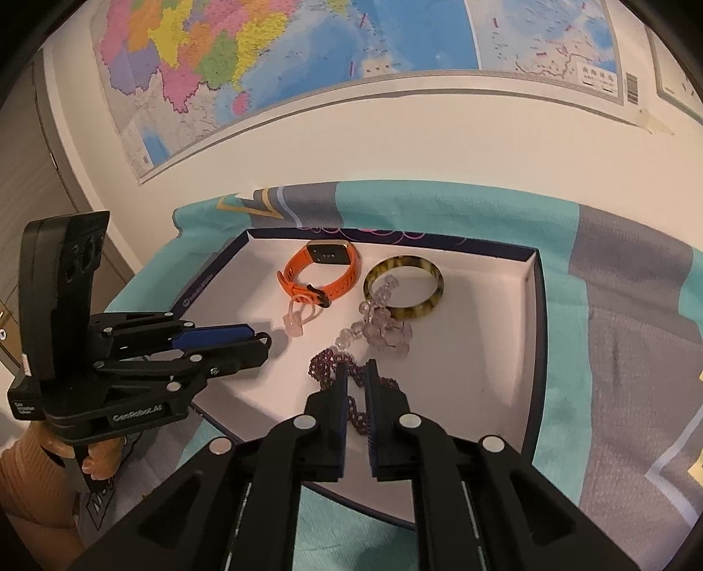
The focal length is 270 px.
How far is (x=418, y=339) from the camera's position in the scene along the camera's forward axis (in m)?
0.174

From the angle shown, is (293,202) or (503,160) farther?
(293,202)

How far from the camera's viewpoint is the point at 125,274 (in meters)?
1.029

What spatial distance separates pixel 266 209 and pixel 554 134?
35.7cm

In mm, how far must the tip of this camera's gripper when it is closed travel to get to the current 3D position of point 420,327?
70

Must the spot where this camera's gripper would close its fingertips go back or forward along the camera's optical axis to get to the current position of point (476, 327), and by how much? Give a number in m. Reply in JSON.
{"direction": "forward", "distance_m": 0.039}

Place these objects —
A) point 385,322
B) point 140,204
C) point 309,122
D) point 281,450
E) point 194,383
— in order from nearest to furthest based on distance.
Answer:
1. point 281,450
2. point 194,383
3. point 385,322
4. point 309,122
5. point 140,204

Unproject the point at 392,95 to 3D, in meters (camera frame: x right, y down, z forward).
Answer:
(0.036, -0.191, 0.191)

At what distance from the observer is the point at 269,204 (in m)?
0.338

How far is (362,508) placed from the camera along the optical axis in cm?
9.0

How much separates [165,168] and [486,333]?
2.048ft

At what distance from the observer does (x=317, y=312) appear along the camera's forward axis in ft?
0.696

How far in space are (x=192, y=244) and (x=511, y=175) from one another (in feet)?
1.547

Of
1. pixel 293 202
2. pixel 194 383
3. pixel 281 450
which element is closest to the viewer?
pixel 281 450

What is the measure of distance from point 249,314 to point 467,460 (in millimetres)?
213

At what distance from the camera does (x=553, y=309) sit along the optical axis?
0.514ft

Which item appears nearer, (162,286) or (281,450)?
(281,450)

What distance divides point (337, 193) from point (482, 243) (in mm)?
172

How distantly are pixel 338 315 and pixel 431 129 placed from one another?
18.8 cm

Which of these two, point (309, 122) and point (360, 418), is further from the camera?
point (309, 122)

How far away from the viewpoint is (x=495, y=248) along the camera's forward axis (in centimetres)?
17.8

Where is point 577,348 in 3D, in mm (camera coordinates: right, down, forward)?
(151, 30, 132)

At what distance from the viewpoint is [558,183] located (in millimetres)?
173

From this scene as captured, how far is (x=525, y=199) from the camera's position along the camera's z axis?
0.194 m

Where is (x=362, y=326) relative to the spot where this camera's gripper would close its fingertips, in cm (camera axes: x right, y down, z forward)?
(0.5, -2.1, 5.8)

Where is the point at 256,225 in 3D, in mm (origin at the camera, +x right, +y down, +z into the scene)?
(-148, -121, 384)

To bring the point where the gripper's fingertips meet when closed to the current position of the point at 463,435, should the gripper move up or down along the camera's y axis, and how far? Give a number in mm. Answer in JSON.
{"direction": "down", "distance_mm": 35}
